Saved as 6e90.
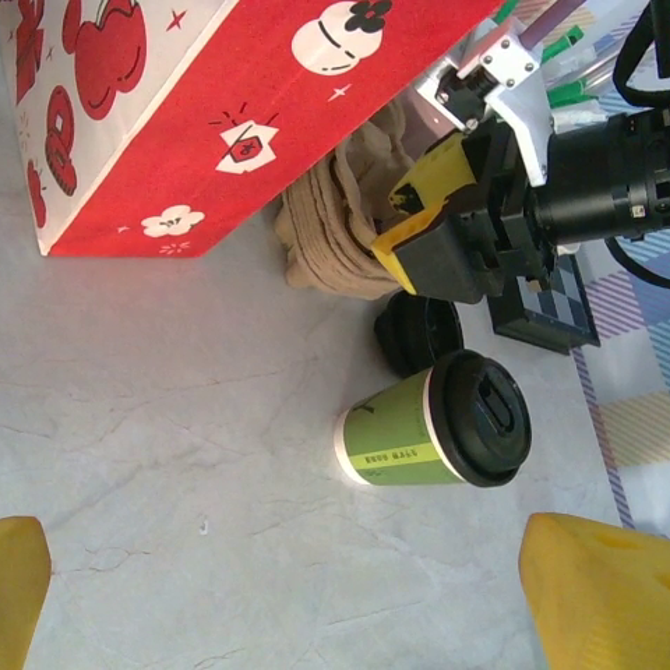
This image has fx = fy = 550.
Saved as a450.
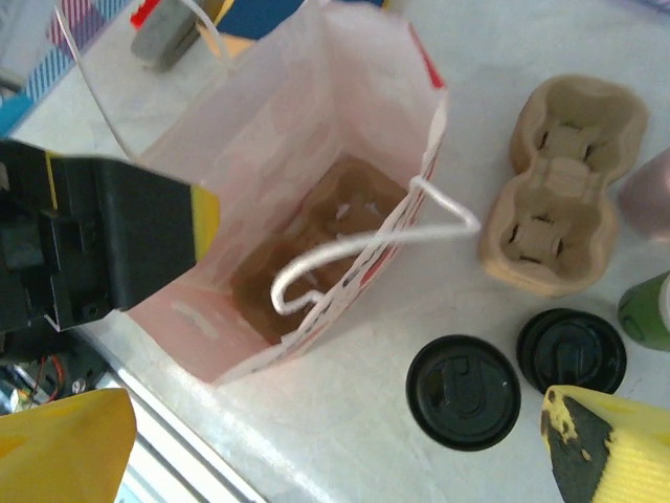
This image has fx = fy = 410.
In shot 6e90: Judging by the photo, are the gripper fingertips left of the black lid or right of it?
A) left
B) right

A)

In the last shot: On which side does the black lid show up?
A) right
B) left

A)

